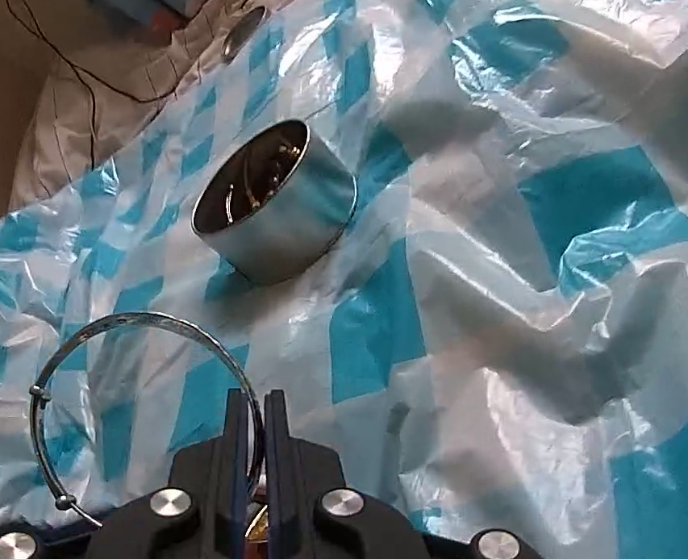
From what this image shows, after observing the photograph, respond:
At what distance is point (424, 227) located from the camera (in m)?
0.20

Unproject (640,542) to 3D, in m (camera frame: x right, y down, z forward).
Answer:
(0.076, 0.062, 0.094)

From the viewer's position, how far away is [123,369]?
13.24 inches

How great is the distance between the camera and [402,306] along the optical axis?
0.19 meters

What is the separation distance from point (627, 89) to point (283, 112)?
304 mm

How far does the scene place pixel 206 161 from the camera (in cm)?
49.6

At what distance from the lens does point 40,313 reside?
0.51m

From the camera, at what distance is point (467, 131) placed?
0.705 feet

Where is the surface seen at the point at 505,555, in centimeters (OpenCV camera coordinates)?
(2.7, 4.2, 6.6)

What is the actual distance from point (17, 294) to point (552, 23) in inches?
23.54

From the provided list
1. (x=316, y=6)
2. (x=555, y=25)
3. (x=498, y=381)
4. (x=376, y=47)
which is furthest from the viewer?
(x=316, y=6)

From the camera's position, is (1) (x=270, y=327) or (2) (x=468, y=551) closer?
(2) (x=468, y=551)

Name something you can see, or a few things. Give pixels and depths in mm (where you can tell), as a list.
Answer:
- blue-checked plastic sheet (615, 245): 151 mm
- round metal tin (277, 204): 269 mm
- thin silver bangle (124, 381)

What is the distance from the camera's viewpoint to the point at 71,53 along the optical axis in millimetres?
828

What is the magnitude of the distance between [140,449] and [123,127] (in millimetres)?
702

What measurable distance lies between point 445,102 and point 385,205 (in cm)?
5.9

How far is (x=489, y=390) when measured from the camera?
6.00 inches

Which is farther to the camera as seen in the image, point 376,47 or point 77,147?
point 77,147
